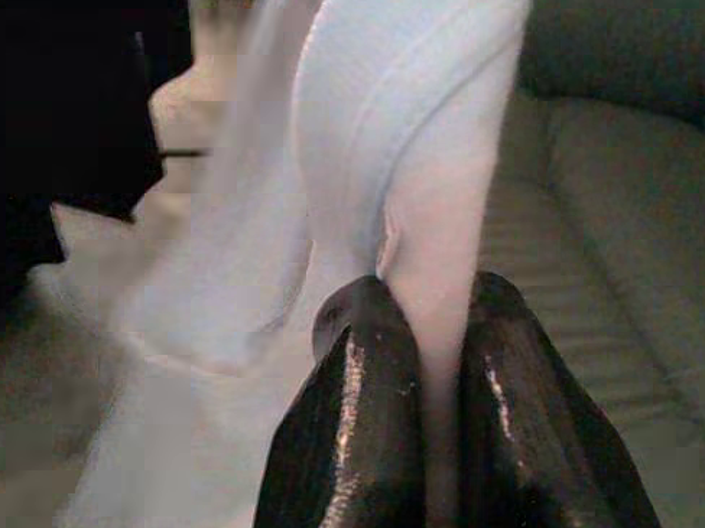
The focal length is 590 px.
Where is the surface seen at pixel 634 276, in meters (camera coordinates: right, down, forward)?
(0.250, 0.011, 0.504)

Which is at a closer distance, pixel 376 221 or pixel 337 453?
pixel 337 453

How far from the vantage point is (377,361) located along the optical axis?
0.217ft

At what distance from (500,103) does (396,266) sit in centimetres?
2.5

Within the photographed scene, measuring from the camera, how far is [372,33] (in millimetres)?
74

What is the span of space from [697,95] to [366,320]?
0.83 m

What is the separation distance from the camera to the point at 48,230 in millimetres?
814

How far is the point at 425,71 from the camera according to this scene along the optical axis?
0.233 ft

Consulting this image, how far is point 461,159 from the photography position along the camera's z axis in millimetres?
73

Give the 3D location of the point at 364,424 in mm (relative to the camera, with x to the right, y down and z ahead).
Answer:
(1, 17, 61)

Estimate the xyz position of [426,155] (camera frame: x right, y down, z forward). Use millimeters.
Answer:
(10, -14, 74)

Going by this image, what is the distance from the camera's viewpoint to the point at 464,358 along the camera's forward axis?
0.07 m

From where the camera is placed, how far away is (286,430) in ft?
0.22

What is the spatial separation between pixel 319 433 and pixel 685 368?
18.45 inches

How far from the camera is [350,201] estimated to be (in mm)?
86

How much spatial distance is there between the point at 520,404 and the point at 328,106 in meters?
0.05

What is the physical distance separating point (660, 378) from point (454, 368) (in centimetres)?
41.1

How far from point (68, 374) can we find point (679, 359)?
2.378 feet

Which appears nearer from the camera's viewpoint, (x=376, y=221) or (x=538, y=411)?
(x=538, y=411)

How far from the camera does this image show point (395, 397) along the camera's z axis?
0.208ft
